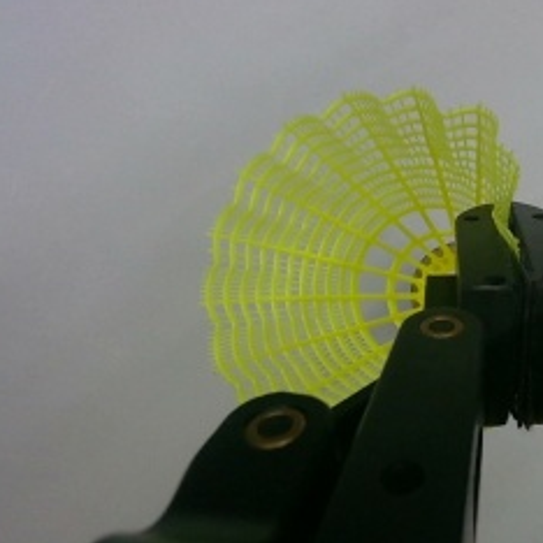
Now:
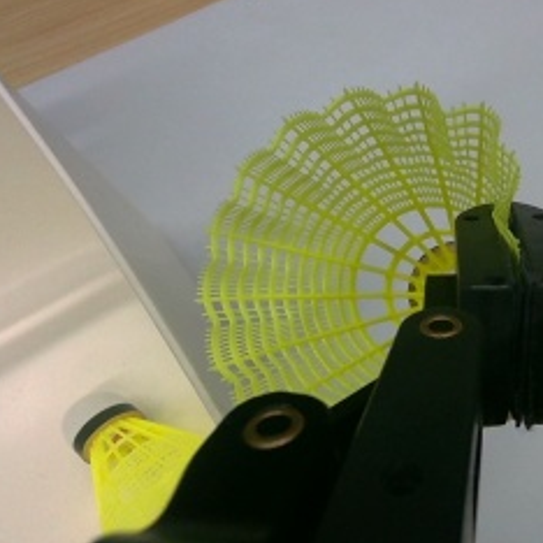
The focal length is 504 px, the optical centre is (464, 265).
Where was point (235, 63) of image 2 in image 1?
out of view
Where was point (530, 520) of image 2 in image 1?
out of view
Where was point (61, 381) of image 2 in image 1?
out of view
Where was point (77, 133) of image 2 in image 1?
out of view
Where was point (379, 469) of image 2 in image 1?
on the gripper
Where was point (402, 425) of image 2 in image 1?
on the gripper
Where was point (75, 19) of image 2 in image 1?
out of view
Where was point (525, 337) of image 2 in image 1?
on the gripper
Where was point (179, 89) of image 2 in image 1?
out of view
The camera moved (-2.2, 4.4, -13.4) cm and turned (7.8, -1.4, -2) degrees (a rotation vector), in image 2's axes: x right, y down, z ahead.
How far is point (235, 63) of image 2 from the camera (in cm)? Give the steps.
Same point in image 1: out of view, so can't triangulate
Depth by eye: about 31.2 cm
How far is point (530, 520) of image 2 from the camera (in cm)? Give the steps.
Same point in image 1: out of view, so can't triangulate
Depth by eye: about 25.4 cm
